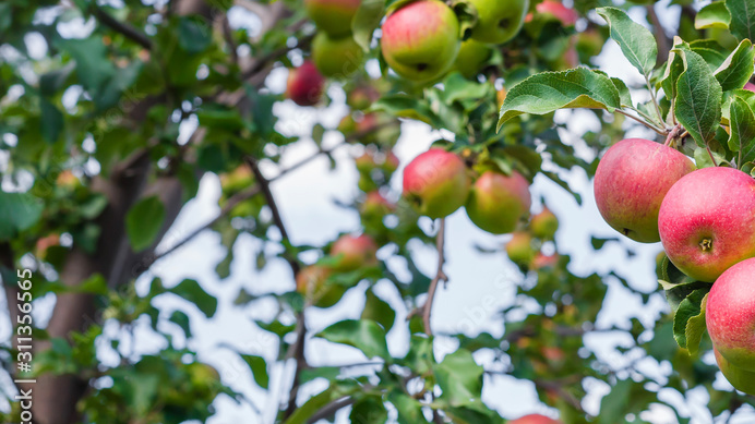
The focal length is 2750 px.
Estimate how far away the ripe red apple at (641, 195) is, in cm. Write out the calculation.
Edge pixels: (660, 143), (616, 230)
Real span ≈ 6.5 cm
Span in the image = √((660 − 616)² + (230 − 143)²) = 97 px
Distance = focal length × real span ÷ span in the image = 2750 × 6.5 ÷ 97 = 184.3 cm
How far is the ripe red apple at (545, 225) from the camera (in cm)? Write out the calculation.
Edge pixels: (532, 216), (553, 238)
Real span ≈ 3.6 cm
Span in the image = √((553 − 532)² + (238 − 216)²) = 30 px
Distance = focal length × real span ÷ span in the image = 2750 × 3.6 ÷ 30 = 330.0 cm
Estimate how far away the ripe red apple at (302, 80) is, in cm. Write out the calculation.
Edge pixels: (306, 60), (306, 106)
Real span ≈ 4.9 cm
Span in the image = 106 − 60 = 46 px
Distance = focal length × real span ÷ span in the image = 2750 × 4.9 ÷ 46 = 292.9 cm
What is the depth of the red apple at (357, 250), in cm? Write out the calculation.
Edge pixels: (330, 252), (376, 252)
Real span ≈ 4.5 cm
Span in the image = 376 − 330 = 46 px
Distance = focal length × real span ÷ span in the image = 2750 × 4.5 ÷ 46 = 269.0 cm
